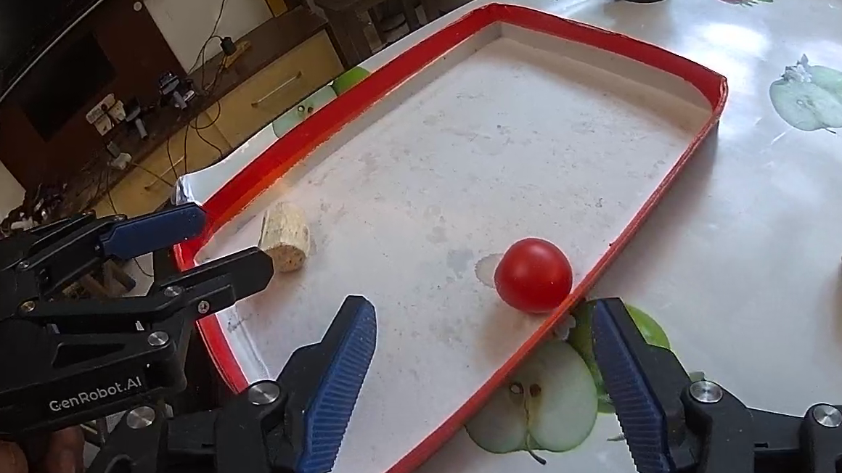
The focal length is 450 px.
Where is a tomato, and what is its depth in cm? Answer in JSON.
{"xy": [534, 274], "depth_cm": 18.1}
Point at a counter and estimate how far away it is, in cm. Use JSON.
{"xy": [794, 199], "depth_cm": 19.9}
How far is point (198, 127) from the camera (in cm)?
146.2
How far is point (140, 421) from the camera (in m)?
0.060
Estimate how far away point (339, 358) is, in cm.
9.2
